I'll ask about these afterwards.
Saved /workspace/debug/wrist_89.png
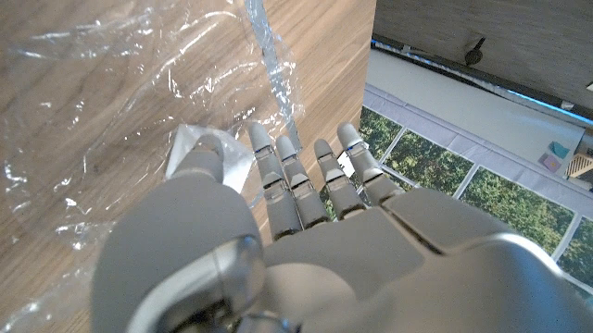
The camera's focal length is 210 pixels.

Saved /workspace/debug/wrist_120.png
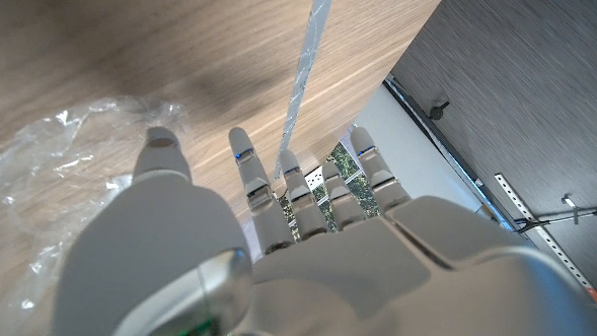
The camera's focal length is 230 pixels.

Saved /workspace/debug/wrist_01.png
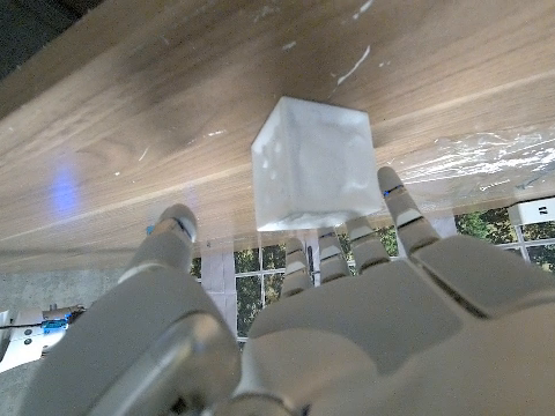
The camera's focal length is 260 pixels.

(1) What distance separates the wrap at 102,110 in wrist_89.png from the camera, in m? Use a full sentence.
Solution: The distance between the lens and the wrap at 102,110 in wrist_89.png is 0.158 m.
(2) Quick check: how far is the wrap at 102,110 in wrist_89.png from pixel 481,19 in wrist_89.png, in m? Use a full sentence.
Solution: The vector from the wrap at 102,110 in wrist_89.png to pixel 481,19 in wrist_89.png has a length of 1.738 m.
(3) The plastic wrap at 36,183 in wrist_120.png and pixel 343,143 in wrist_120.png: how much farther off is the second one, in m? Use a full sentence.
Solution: Behind the plastic wrap at 36,183 in wrist_120.png, at a greater camera distance, sits pixel 343,143 in wrist_120.png, by 0.706 m.
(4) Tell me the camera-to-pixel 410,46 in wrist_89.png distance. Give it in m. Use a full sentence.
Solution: The range from the camera to pixel 410,46 in wrist_89.png is 1.519 m.
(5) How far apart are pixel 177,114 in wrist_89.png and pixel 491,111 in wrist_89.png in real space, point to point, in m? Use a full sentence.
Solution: A string stretched from pixel 177,114 in wrist_89.png to pixel 491,111 in wrist_89.png would measure 1.766 m.
